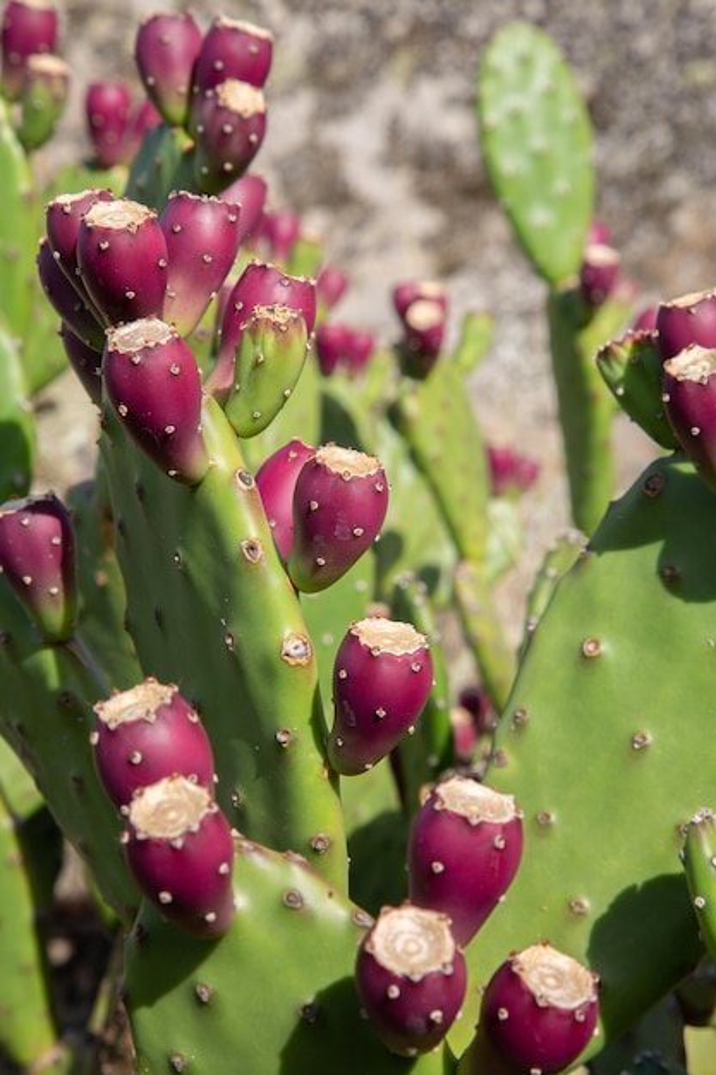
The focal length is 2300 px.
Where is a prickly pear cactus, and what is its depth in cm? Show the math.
Location: (536, 146)
Endpoints: (512, 23), (564, 280)
Span in pixels = sqrt((564 - 512)^2 + (280 - 23)^2) = 262 px
Actual span: about 17.6 cm
Distance from the camera = focal length * actual span / span in pixels = 2300 * 17.6 / 262 = 154.5 cm
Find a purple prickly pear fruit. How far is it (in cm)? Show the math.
Location: (464, 852)
Endpoints: (457, 941), (473, 780)
Span in pixels = sqrt((473 - 457)^2 + (941 - 780)^2) = 162 px
Actual span: about 5.6 cm
Distance from the camera = focal length * actual span / span in pixels = 2300 * 5.6 / 162 = 79.5 cm
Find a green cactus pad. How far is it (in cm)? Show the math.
Location: (229, 637)
Endpoints: (109, 414), (342, 885)
Span in pixels = sqrt((342 - 109)^2 + (885 - 414)^2) = 525 px
Actual span: about 20.0 cm
Distance from the camera = focal length * actual span / span in pixels = 2300 * 20.0 / 525 = 87.6 cm
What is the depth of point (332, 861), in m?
0.885
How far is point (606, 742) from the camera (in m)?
0.926
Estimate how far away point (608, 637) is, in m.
0.931
